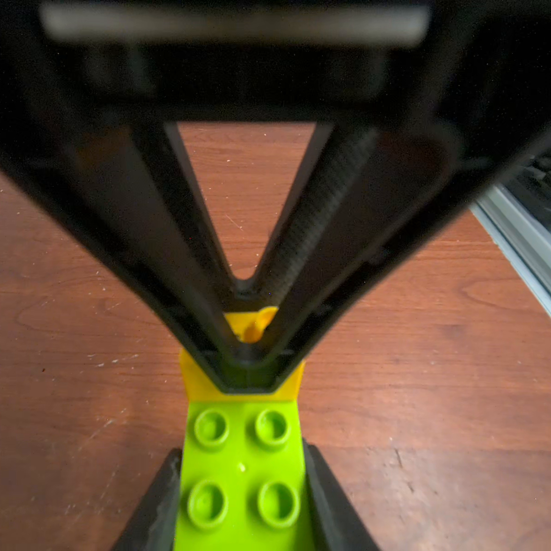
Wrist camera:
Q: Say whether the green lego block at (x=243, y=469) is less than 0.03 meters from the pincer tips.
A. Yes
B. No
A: A
